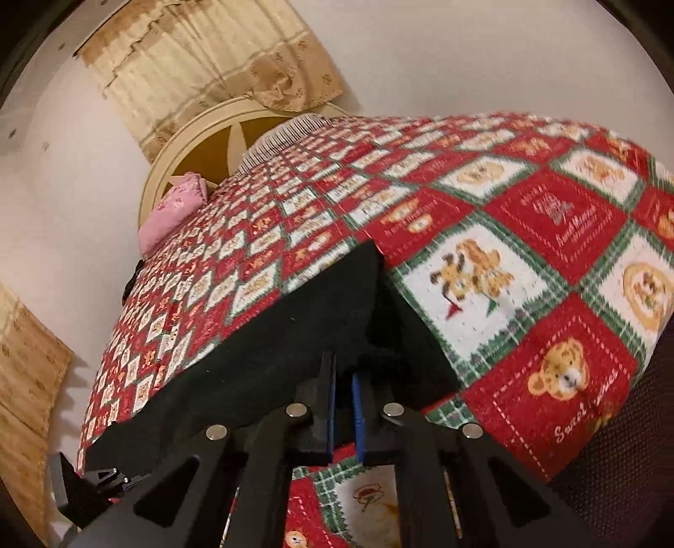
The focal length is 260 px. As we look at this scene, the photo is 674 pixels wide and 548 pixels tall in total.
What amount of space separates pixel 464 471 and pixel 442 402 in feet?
0.213

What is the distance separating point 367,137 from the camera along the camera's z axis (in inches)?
25.89

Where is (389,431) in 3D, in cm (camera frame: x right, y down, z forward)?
(1.4, 4.2, 6.8)

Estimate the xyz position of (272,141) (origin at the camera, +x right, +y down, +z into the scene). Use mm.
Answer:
(-402, -865, 1298)

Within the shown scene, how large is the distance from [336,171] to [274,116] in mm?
1324

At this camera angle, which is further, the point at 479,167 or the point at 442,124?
the point at 442,124

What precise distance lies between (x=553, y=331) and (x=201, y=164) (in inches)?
76.95

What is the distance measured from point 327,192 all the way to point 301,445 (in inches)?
18.57

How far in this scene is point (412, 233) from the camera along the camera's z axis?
0.196m

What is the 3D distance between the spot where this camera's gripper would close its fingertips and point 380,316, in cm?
3.5

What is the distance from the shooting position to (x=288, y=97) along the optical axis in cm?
131.0

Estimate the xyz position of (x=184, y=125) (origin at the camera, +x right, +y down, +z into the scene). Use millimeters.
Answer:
(-1076, -1126, 1268)

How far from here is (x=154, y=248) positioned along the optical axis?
4.323 ft

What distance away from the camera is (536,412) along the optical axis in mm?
83

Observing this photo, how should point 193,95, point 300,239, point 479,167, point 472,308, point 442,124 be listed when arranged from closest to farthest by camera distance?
point 472,308 < point 479,167 < point 300,239 < point 442,124 < point 193,95

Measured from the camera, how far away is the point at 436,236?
17.8 cm

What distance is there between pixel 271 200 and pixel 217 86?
1.428 m

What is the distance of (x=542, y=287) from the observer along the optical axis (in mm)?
112

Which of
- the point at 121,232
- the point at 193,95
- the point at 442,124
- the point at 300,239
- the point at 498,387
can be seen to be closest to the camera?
the point at 498,387

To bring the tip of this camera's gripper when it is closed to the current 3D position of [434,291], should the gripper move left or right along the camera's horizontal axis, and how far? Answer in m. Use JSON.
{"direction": "right", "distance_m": 0.056}

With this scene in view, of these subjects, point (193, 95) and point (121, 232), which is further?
point (121, 232)

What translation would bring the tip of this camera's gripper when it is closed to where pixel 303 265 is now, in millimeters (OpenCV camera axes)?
(-42, -63, 147)

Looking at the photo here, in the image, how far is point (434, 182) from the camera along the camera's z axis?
0.245 m

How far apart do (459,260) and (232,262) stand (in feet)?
1.434

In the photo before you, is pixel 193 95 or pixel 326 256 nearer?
pixel 326 256

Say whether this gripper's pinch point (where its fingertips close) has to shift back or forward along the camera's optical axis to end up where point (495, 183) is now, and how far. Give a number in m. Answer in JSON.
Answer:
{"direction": "forward", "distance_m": 0.054}

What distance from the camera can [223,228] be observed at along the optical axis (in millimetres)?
705
